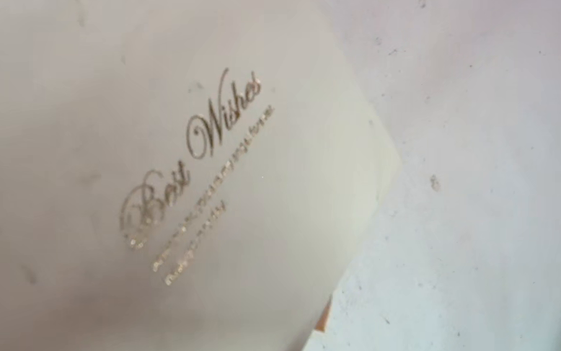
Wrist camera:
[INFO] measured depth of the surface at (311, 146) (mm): 122
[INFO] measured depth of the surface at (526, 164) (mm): 271
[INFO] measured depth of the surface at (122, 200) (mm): 87
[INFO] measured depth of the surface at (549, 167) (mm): 292
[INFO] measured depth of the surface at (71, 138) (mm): 80
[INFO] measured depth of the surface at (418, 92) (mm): 200
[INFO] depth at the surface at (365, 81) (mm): 176
